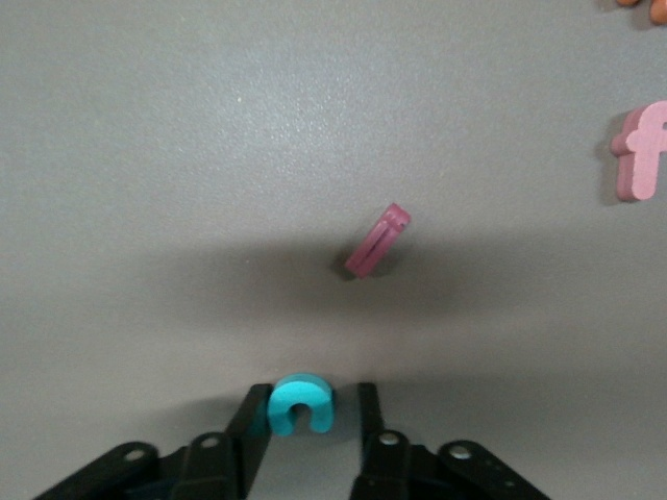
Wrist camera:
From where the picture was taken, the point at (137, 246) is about 14 cm away.
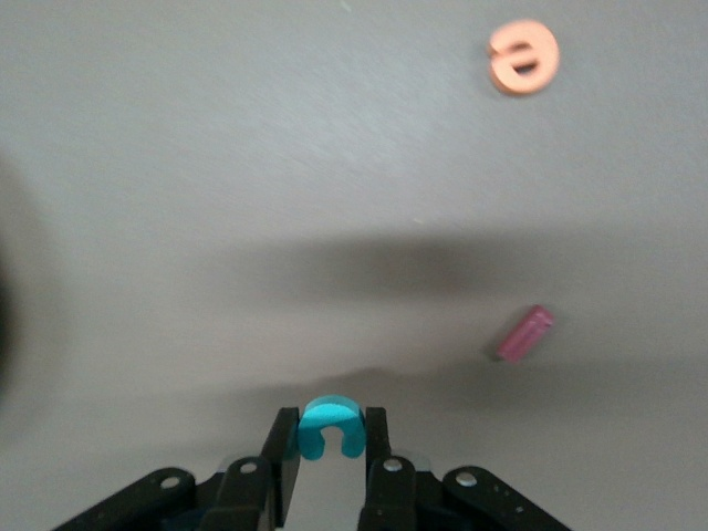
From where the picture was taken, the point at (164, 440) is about 22 cm away.
